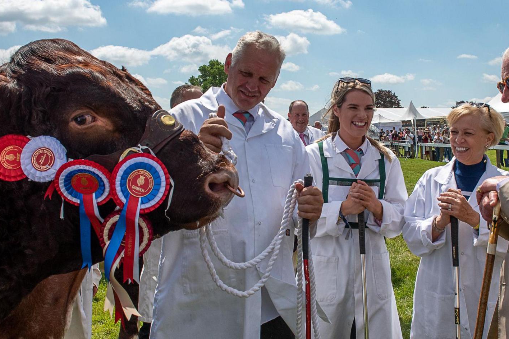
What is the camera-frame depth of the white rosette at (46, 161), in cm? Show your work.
Opposite edges: (20, 158), (67, 158)
Physical span parallel to the image plane ≈ 16.4 cm
Span in the image = 67 - 20 = 47 px
Focal length ≈ 530 px
Depth = focal length * physical span / span in the image = 530 * 16.4 / 47 = 184.9 cm
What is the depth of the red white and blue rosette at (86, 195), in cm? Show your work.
Opposite edges: (83, 159), (83, 267)
Physical span parallel to the image plane ≈ 38.6 cm
Span in the image = 267 - 159 = 108 px
Depth = focal length * physical span / span in the image = 530 * 38.6 / 108 = 189.4 cm
